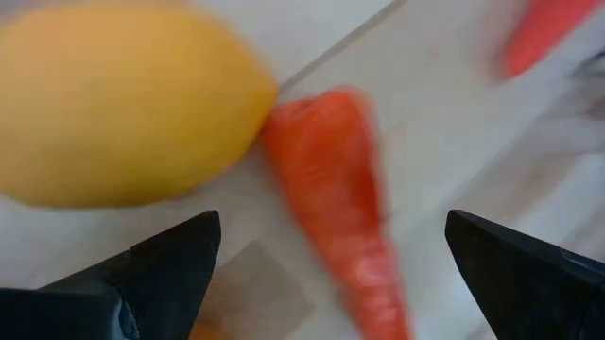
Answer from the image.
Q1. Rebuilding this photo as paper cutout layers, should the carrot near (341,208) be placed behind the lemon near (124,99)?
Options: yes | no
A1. yes

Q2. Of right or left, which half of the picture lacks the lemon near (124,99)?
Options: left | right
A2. right

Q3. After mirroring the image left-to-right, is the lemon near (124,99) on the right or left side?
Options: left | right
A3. right

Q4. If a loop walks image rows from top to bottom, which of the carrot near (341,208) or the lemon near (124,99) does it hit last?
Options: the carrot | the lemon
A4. the carrot

